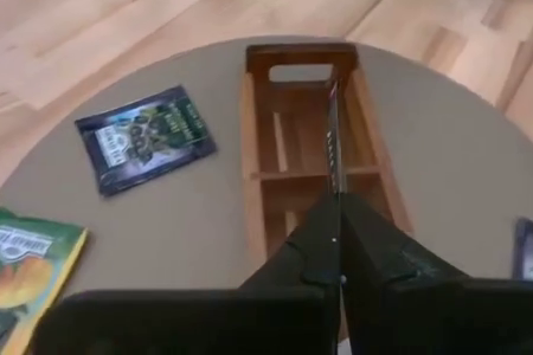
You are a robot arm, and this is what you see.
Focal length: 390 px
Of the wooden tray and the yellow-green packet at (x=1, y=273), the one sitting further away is the wooden tray.
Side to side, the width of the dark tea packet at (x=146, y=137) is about 7.4 centimetres.
